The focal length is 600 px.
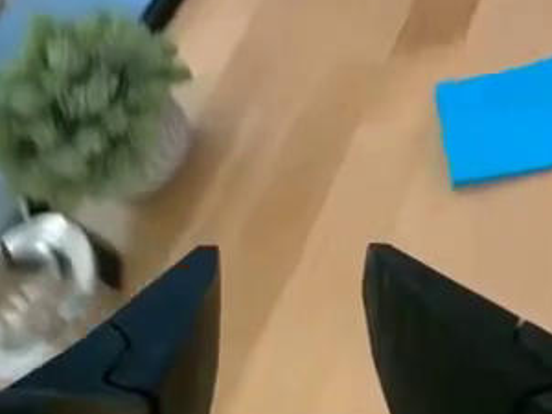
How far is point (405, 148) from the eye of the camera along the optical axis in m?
0.38

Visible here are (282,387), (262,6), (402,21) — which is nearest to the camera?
(282,387)

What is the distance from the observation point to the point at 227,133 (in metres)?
0.45

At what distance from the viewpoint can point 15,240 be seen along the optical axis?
0.43m

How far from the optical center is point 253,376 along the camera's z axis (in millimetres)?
342

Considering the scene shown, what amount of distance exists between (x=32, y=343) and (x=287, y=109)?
0.24 m

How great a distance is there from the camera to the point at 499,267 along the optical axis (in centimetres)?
31.8

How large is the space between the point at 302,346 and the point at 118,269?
6.07 inches

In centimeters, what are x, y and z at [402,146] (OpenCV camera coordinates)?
(7.8, -3.9, 38.2)

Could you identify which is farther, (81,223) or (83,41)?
(81,223)

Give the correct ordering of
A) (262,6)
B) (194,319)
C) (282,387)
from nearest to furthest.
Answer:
1. (194,319)
2. (282,387)
3. (262,6)

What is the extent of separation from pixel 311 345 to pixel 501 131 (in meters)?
0.16

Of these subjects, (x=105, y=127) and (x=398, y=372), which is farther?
(x=105, y=127)

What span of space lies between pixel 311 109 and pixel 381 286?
1.151 ft

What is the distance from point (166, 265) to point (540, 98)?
256 millimetres

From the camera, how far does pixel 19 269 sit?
0.39 meters

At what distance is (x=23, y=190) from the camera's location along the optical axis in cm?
38.4

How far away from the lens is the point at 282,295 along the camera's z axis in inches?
14.22

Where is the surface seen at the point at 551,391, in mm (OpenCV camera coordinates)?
(28, 19, 64)

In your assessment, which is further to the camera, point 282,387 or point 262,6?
point 262,6

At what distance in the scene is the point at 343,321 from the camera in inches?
13.30

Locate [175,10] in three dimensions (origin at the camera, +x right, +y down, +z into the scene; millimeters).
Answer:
(-100, -195, 576)

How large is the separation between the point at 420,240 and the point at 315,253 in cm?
6.2
